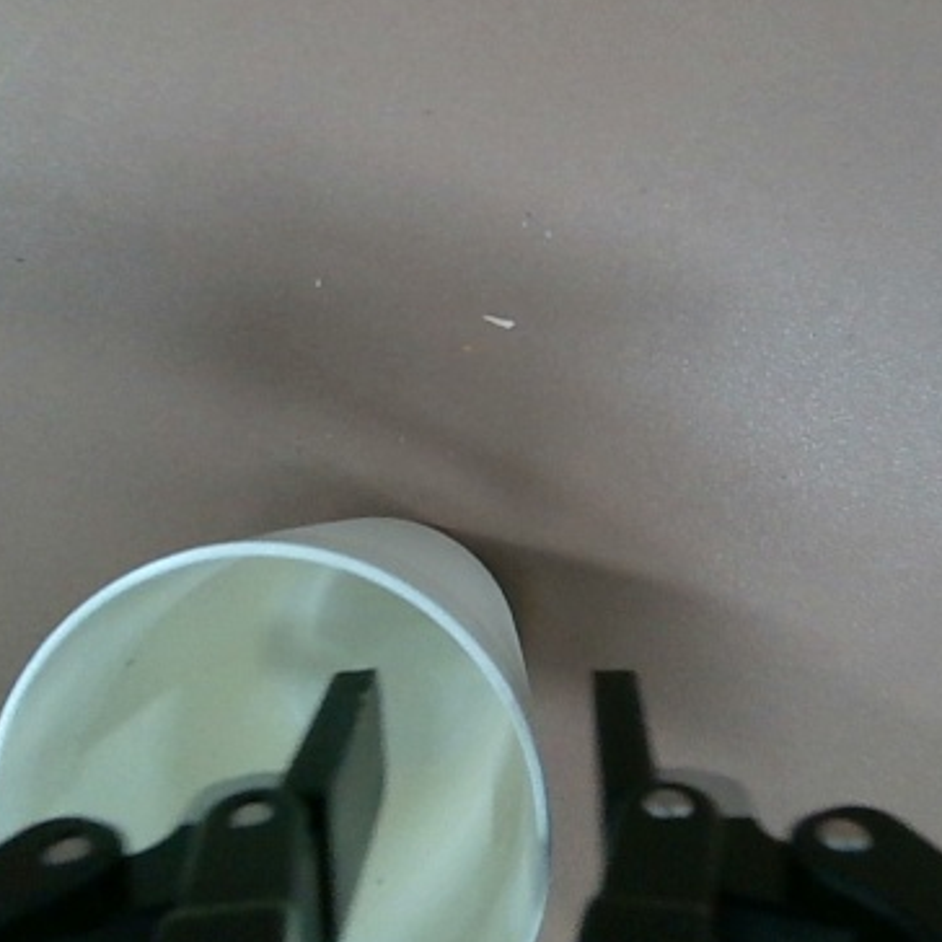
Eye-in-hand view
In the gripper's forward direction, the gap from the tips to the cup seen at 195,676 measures 1.8 centimeters.
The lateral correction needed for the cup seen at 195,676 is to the left.
